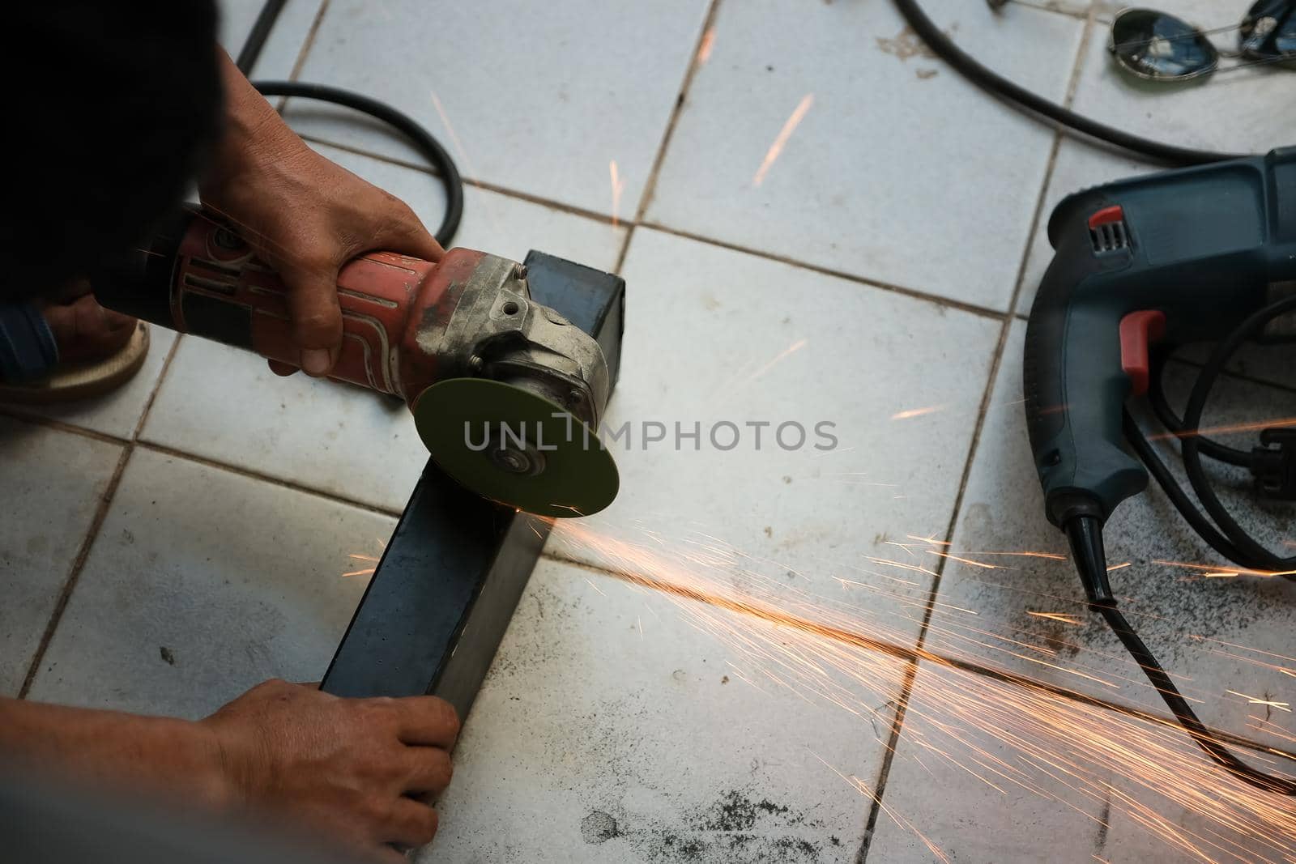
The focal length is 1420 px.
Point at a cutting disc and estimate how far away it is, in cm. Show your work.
Position in the image: (515, 446)
Endpoints: (416, 399), (616, 495)
Size in the image = sqrt((616 - 416)^2 + (495 - 399)^2) = 222 px
Physical size: about 10.3 cm
Depth = focal length * physical size / size in the image = 1420 * 10.3 / 222 = 65.9 cm
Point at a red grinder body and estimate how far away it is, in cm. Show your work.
Position in the image: (259, 304)
Endpoints: (96, 284), (446, 323)
Size in the image = sqrt((446 - 96)^2 + (323 - 284)^2) = 352 px
Physical size: about 16.9 cm
Depth = focal length * physical size / size in the image = 1420 * 16.9 / 352 = 68.2 cm
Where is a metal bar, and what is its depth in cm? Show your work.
Position in the image: (460, 546)
Endpoints: (386, 695), (600, 271)
Size in the image = sqrt((600 - 386)^2 + (695 - 271)^2) = 475 px
Physical size: about 23.6 cm
Depth = focal length * physical size / size in the image = 1420 * 23.6 / 475 = 70.6 cm
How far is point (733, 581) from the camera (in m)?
0.817
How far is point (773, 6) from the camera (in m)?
0.972
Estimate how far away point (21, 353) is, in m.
0.733
